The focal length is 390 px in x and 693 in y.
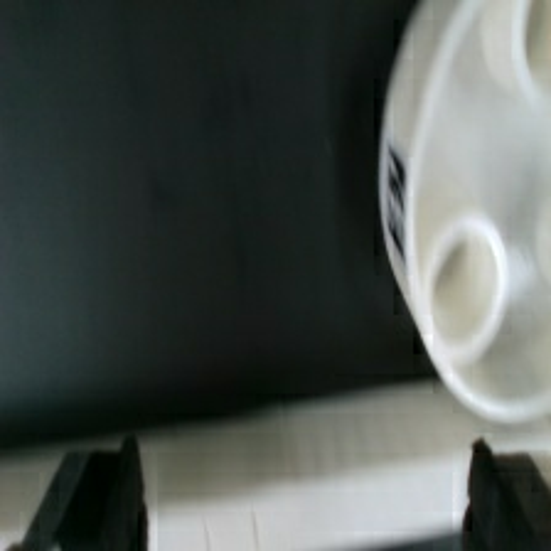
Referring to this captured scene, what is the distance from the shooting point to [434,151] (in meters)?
0.156

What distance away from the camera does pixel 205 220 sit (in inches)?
6.55

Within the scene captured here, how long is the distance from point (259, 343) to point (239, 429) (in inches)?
0.93

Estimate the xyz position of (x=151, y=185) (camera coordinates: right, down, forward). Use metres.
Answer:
(-0.053, -0.020, 0.162)

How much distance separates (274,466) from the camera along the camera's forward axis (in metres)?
0.164

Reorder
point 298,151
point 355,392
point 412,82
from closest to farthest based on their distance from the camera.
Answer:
point 412,82, point 298,151, point 355,392

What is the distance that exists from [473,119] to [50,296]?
0.595 ft

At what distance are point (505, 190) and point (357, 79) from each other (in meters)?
0.067

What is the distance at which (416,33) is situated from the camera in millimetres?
145

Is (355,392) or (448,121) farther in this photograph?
(355,392)

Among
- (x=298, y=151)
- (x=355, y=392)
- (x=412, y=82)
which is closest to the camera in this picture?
(x=412, y=82)

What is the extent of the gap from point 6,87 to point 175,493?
112mm

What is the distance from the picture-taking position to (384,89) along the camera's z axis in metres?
0.159

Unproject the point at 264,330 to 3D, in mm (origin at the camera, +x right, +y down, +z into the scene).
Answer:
(-7, 16, 179)

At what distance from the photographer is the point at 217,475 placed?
0.540ft

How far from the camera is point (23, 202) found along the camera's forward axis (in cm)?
16.0

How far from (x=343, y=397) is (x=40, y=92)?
5.73 inches

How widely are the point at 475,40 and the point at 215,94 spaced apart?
0.100m

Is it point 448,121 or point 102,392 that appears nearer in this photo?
point 448,121

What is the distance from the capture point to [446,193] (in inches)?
5.96

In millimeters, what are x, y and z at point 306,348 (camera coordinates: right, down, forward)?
(13, 20, 182)

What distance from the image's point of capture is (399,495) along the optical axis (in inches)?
6.61
